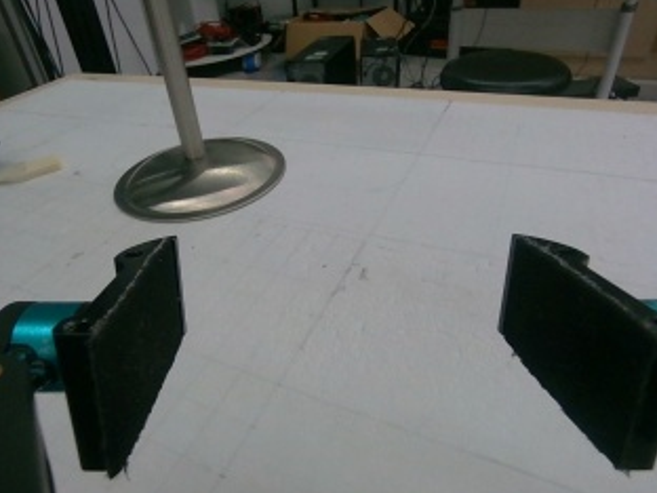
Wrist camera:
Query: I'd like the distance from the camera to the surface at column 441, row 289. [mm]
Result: 260 mm.
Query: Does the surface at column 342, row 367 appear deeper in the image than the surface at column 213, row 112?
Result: No.
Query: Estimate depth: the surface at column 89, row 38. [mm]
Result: 1423 mm.
